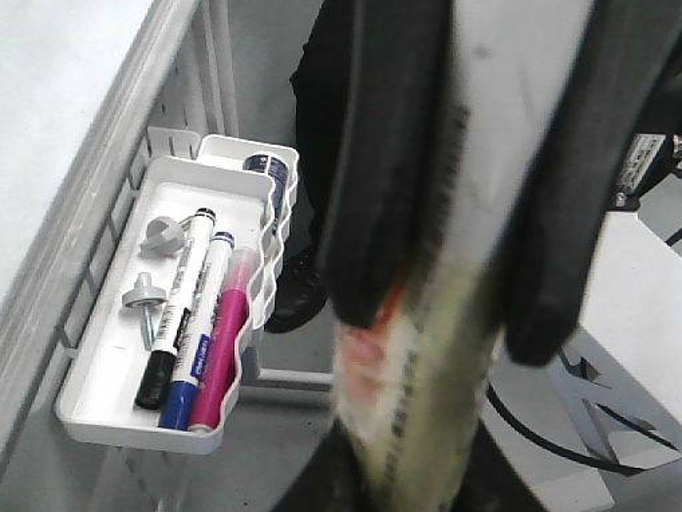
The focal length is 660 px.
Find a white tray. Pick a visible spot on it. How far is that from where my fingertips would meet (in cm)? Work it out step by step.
Where the fingertips would meet: pixel (404, 464), depth ≈ 11.6 cm
White tray: pixel (98, 410), depth ≈ 35.9 cm
Forward = object depth - fingertip depth = 35.9 - 11.6 = 24.3 cm
Right of the fingertips ≈ -16.6 cm
Down from the fingertips ≈ 3.9 cm
Straight-line distance = √(forward² + right² + down²) = √(24.3² + (-16.6)² + 3.9²) = 29.7 cm
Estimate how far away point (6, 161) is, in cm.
23.3
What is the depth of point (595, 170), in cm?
7.2
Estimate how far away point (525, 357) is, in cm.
7.9
